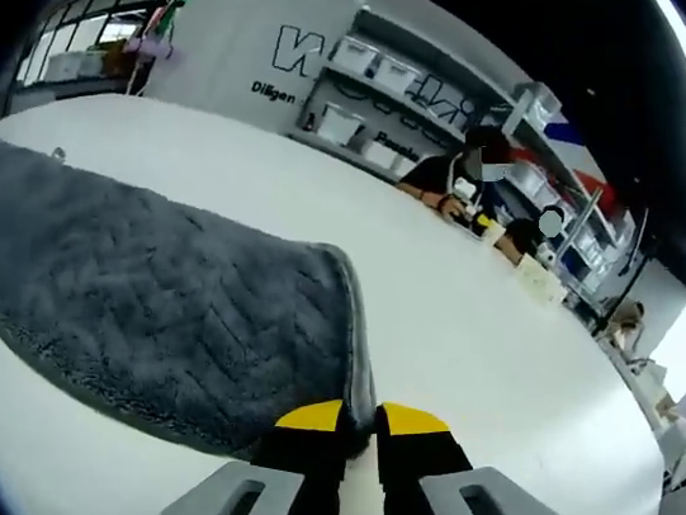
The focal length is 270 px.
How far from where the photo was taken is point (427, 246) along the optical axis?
0.440 metres

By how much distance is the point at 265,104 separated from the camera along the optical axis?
7.087 feet

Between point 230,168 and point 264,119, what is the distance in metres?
2.307

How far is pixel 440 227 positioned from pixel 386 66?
5.158ft

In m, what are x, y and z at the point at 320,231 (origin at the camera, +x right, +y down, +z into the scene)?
(-0.024, -0.028, 0.287)

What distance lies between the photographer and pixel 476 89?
1873 mm

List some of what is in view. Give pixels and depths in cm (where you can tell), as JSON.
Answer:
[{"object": "towel", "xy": [150, 315]}, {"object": "table", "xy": [468, 301], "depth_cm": 32.2}]

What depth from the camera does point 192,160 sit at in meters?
0.304

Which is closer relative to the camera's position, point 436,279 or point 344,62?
point 436,279

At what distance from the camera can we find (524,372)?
0.770ft

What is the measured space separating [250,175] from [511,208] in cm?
321.4

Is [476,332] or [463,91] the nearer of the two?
[476,332]

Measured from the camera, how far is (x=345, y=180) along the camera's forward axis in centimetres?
58.0

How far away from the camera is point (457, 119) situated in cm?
230.3

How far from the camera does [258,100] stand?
6.997 ft

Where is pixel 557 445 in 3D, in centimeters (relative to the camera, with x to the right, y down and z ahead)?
(20.4, 17.5, 14.4)

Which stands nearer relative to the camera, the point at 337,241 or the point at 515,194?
the point at 337,241

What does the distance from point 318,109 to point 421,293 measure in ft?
7.935
